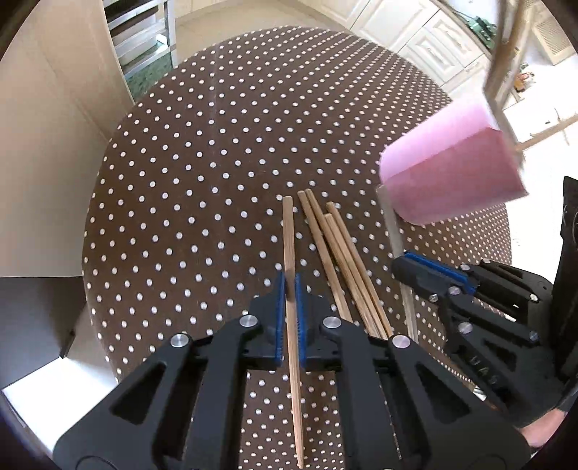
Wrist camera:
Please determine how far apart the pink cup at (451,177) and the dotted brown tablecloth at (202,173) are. 15.2 centimetres
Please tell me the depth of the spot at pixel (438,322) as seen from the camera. 16.0 centimetres
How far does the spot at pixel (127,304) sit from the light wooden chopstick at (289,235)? 10.7 centimetres
